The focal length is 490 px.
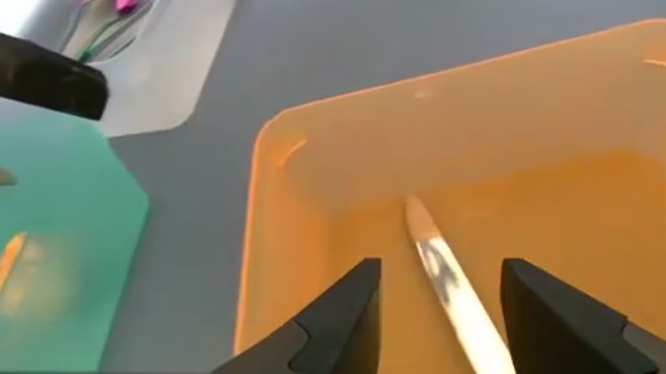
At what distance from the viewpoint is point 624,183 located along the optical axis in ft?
0.699

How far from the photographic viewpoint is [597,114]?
0.205 meters

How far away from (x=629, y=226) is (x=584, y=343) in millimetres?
168

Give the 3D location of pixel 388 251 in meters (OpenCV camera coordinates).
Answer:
(0.028, 0.032, 0.238)

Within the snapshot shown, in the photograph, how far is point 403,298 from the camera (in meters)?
0.222

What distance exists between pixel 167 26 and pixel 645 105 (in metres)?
0.286

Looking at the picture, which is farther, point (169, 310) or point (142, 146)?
point (142, 146)

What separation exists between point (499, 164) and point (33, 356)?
9.04 inches

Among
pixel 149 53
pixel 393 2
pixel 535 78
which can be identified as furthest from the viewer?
pixel 393 2

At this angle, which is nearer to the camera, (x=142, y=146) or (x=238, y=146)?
(x=238, y=146)

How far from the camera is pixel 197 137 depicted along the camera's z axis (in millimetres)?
339

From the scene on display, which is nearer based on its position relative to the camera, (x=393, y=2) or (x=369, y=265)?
(x=369, y=265)

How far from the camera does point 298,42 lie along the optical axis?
0.362m

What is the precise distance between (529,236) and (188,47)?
0.265m

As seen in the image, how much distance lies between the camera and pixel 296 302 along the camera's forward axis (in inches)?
8.13

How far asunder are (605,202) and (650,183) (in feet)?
0.074

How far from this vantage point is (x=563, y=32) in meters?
0.281

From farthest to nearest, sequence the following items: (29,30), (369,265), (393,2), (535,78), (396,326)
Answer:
(29,30) → (393,2) → (396,326) → (535,78) → (369,265)

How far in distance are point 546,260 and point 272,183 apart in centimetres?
12.5

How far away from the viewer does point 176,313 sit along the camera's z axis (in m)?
0.264

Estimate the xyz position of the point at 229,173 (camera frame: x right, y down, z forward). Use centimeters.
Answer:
(-6.3, -0.8, 31.0)

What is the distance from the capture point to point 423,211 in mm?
241

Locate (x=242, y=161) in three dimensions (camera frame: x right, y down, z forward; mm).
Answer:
(-55, -16, 311)
